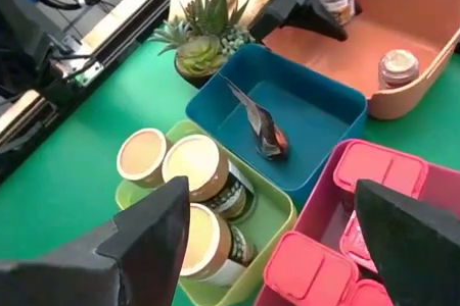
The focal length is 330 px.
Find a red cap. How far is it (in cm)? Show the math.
Location: (311, 274)
Opposite edges: (273, 254), (347, 297)
Apparent span = √((347 − 273)² + (297 − 254)²) = 86 px
Physical span ≈ 6.2 cm
Depth = focal length × physical span ÷ apparent span = 330 × 6.2 ÷ 86 = 23.8 cm
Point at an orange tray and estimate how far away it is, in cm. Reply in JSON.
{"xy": [417, 10], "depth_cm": 38.3}
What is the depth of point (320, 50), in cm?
45.7
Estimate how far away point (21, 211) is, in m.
0.518
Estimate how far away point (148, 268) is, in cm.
7.0
